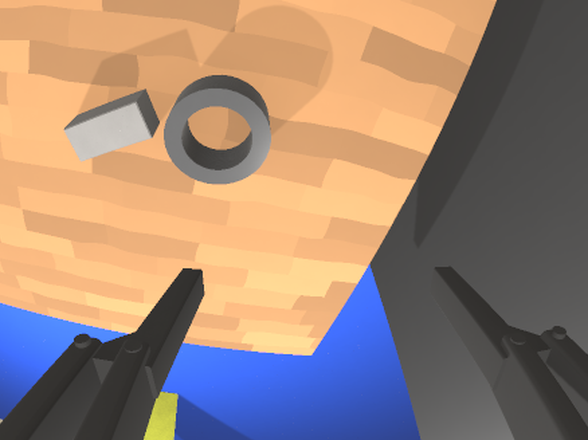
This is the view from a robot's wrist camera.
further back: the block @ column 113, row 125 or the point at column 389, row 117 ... point at column 389, row 117
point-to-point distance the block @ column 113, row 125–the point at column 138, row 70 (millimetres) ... 69
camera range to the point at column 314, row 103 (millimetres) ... 407
